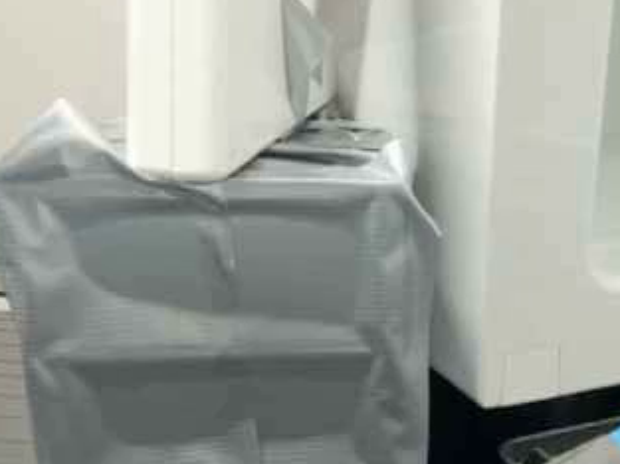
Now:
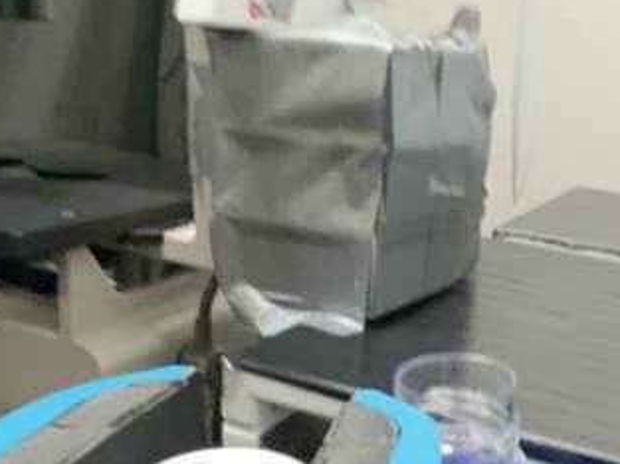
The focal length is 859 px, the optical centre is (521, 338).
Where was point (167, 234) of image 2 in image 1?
out of view
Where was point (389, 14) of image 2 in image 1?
out of view
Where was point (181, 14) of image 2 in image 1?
out of view
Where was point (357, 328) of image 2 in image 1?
out of view
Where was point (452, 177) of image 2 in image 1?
out of view
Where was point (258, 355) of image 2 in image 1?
out of view
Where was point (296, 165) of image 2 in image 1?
out of view
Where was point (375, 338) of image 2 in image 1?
out of view
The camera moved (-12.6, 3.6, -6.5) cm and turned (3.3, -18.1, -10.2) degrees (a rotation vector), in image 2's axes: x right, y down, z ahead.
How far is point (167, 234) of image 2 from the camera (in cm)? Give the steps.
Match in image 1: out of view, so can't triangulate
Depth ≈ 41.7 cm
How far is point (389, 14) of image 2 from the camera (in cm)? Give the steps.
Match in image 1: out of view, so can't triangulate
Depth ≈ 42.3 cm
